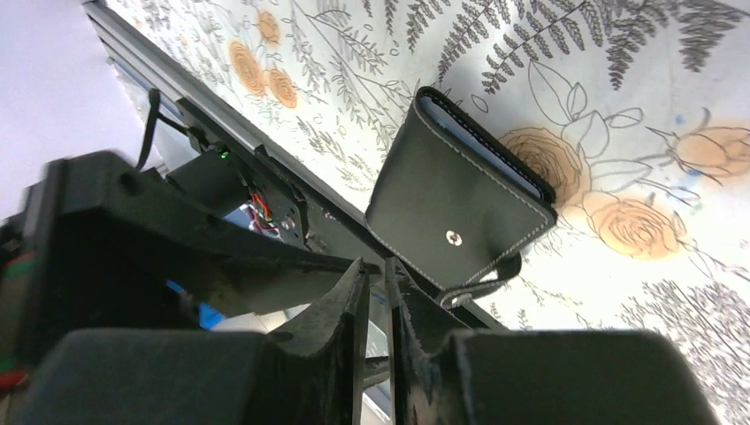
Depth-wise, along the approach, the wallet lies in front of the fingers by 34 mm.
The sideways correction needed to align the end effector with the wallet is 38 mm right.
